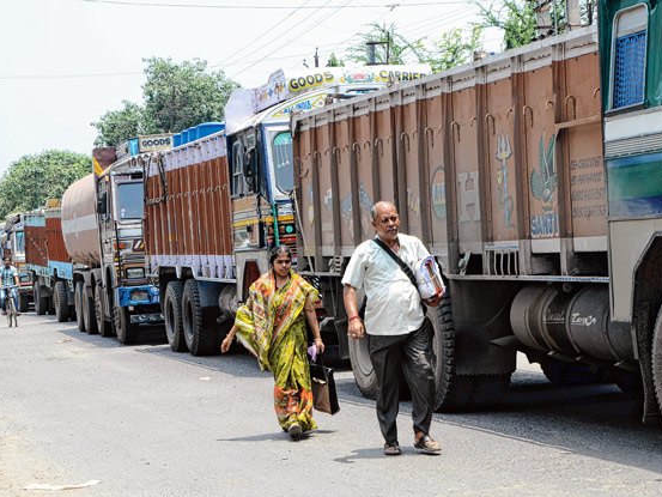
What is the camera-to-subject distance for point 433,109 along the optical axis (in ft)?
35.0

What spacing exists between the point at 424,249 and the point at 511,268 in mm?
1258

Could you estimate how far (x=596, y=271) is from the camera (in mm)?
8687

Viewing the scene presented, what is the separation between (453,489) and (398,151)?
463cm

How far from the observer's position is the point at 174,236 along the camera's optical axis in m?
20.4

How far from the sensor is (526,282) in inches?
385

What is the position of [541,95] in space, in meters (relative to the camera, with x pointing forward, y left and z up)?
(8.99, -1.53, 1.12)

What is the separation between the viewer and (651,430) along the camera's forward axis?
30.0ft

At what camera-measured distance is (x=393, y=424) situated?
8522mm

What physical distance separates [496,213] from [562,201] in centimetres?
110

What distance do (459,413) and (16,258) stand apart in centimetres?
3558

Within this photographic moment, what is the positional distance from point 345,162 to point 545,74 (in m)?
3.86

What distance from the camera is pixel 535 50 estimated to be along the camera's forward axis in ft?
29.5

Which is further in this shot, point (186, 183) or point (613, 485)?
point (186, 183)

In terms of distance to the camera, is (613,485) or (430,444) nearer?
(613,485)

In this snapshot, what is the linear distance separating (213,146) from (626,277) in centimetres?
1044

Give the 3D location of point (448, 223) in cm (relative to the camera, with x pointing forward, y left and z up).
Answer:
(1036, -98, 21)

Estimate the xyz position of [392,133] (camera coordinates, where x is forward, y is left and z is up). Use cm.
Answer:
(1136, -56, 106)

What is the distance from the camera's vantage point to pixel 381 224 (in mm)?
8436

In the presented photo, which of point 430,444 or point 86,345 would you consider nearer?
point 430,444

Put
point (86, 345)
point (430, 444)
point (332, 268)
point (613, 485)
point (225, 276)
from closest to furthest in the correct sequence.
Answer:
point (613, 485) < point (430, 444) < point (332, 268) < point (225, 276) < point (86, 345)

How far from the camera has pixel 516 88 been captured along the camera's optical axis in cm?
928

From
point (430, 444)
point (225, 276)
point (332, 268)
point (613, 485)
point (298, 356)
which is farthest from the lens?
point (225, 276)
